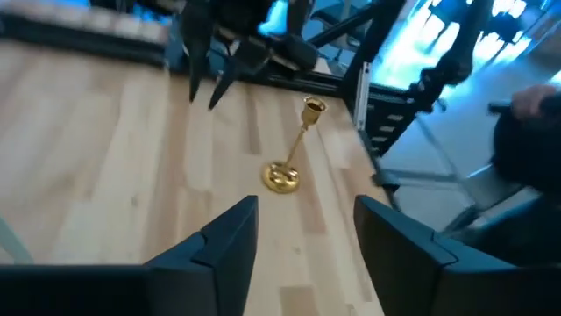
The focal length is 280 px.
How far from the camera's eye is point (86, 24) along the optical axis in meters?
0.638

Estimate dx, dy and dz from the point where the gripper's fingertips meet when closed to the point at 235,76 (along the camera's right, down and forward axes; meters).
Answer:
(-0.061, -0.110, 0.198)

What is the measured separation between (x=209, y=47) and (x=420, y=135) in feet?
7.998

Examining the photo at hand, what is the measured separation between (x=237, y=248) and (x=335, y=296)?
365 millimetres

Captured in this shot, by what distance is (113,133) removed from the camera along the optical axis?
0.470 m

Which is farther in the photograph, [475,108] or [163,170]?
[475,108]

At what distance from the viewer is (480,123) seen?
9.086 ft

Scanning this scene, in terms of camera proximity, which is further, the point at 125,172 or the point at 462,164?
the point at 462,164

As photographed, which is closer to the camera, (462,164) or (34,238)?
(34,238)

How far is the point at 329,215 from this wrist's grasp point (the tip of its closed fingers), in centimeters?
38.5

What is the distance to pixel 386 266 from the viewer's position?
8.0 centimetres

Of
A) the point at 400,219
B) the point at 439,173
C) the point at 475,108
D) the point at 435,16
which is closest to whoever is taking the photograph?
the point at 400,219

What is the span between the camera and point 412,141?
230.0 cm

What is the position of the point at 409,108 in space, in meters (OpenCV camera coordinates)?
(0.360, -0.148, 0.799)

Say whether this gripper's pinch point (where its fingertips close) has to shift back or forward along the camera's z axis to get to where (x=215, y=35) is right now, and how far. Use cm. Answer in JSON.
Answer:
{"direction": "forward", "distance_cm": 17.7}

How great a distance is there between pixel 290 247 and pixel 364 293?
0.123 metres

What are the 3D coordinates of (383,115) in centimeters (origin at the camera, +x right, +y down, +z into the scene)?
(28.6, -12.8, 80.1)

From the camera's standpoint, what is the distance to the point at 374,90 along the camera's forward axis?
779 millimetres

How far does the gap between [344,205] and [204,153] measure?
0.264m

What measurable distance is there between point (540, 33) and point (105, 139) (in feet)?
15.835

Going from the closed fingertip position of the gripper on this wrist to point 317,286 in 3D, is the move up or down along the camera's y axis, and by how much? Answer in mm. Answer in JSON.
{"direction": "down", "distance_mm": 156}

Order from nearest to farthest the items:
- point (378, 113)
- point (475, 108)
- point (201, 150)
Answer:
point (201, 150) < point (378, 113) < point (475, 108)

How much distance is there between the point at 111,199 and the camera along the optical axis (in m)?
0.394

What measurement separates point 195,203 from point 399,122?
64.3 cm

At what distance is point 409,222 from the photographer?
0.259 ft

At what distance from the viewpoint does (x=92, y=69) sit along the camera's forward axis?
559mm

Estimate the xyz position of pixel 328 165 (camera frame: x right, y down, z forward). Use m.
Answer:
(0.091, 0.009, 0.564)
